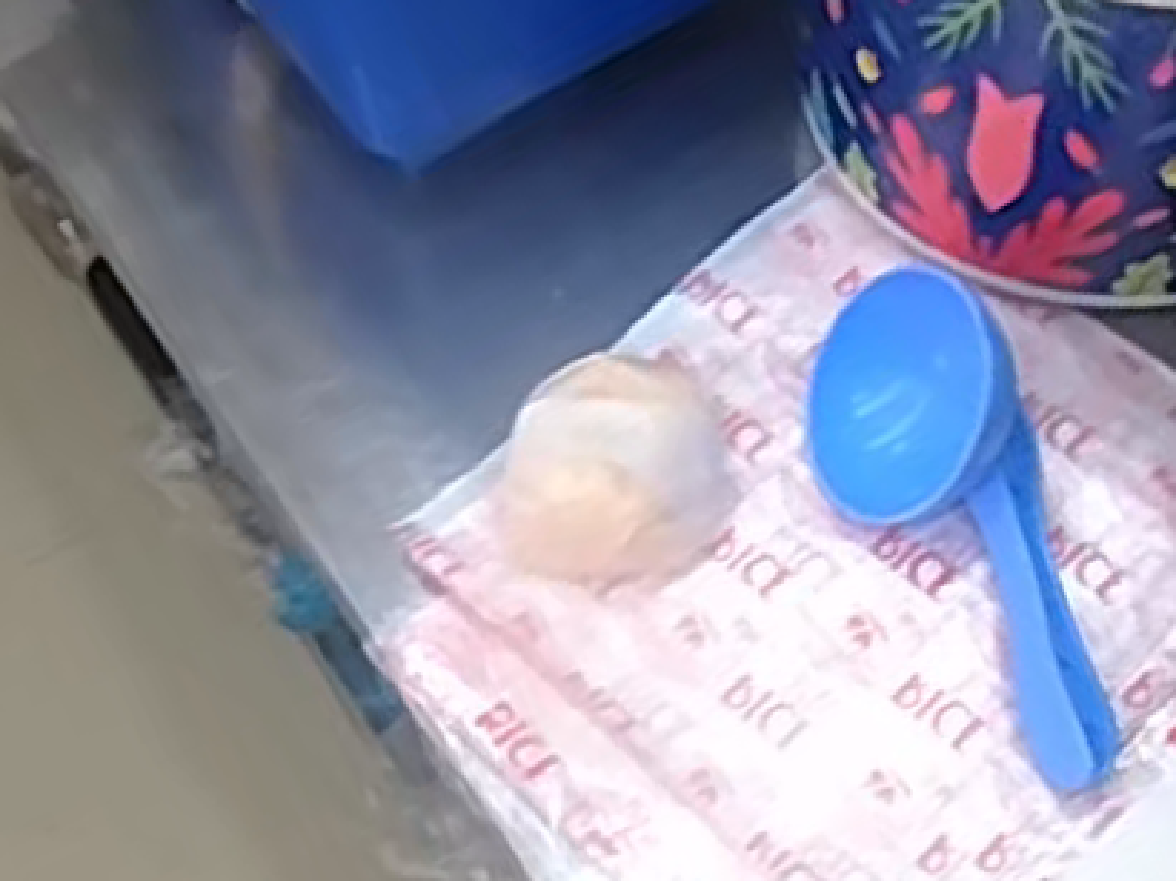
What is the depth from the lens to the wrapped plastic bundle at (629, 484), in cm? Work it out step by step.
Edge pixels: (489, 496), (738, 496)
True size across the line of sight ≈ 9.7 cm
Size in pixels = 738 - 489 = 249 px
Focal length ≈ 1890 px
Distance = focal length × true size / size in pixels = 1890 × 9.7 / 249 = 73.6 cm
